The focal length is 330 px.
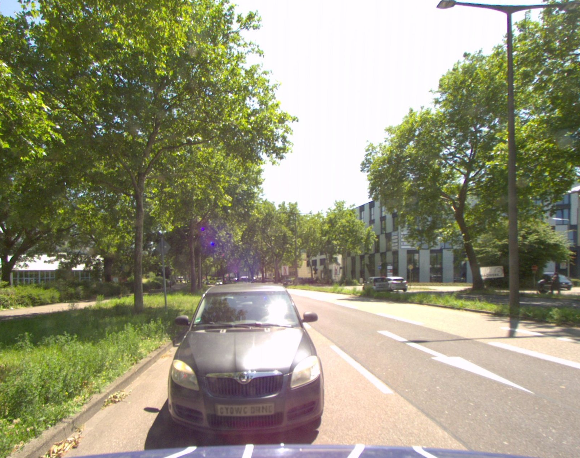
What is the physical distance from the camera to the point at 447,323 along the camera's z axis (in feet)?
37.4

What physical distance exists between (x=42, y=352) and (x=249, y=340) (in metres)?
5.10

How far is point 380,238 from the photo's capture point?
71.6 m

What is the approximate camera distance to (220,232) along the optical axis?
120 ft

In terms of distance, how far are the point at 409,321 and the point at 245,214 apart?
21988mm

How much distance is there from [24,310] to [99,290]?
8990 mm

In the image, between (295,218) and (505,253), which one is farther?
(295,218)

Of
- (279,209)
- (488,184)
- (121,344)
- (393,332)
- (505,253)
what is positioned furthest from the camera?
(279,209)

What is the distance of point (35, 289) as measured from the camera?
18032 mm

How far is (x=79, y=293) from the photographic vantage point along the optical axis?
21464mm

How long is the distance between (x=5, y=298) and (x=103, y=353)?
47.4ft

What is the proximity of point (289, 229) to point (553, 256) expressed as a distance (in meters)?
33.4

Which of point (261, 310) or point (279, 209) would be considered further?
point (279, 209)

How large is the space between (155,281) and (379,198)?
38.9 metres

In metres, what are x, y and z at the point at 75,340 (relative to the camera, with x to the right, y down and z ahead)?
(-5.29, 2.70, 7.14)

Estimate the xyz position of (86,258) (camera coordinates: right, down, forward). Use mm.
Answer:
(-23210, 3147, 34459)

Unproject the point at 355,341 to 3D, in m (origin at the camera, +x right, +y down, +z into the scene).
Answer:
(1.65, 2.91, 8.35)

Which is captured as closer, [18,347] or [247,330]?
[247,330]

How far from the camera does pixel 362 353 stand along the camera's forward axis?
277 inches

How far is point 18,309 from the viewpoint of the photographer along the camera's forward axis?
1490 cm

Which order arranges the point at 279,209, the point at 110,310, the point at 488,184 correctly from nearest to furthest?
the point at 110,310 → the point at 488,184 → the point at 279,209

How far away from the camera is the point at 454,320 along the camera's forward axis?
1194 centimetres

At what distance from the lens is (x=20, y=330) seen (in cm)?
856
